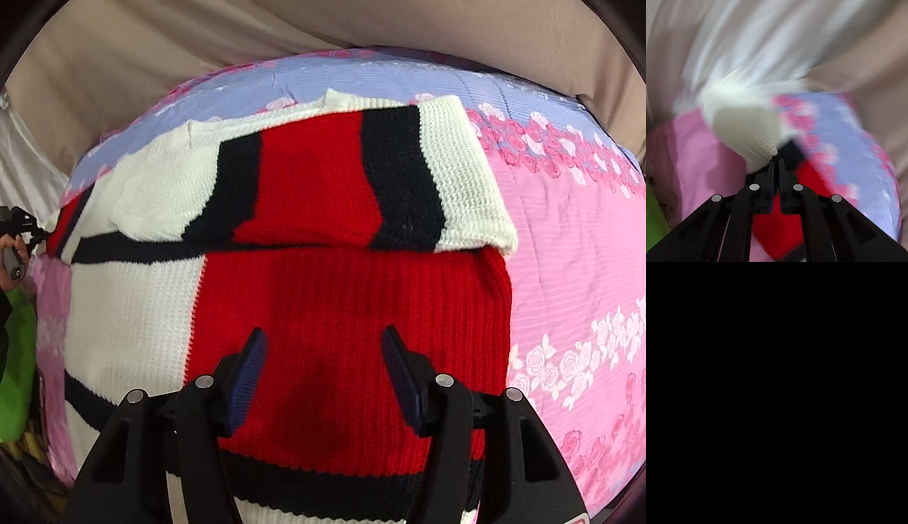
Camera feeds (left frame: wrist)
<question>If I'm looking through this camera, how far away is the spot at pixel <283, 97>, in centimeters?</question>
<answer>30.2</answer>
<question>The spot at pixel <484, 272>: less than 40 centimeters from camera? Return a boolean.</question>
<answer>true</answer>
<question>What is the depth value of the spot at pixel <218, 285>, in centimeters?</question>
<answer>21.6</answer>
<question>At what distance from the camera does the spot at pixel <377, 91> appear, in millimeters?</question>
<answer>282</answer>
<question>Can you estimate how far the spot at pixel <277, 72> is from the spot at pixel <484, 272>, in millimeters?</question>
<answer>445</answer>
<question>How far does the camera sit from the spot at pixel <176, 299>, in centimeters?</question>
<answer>22.2</answer>
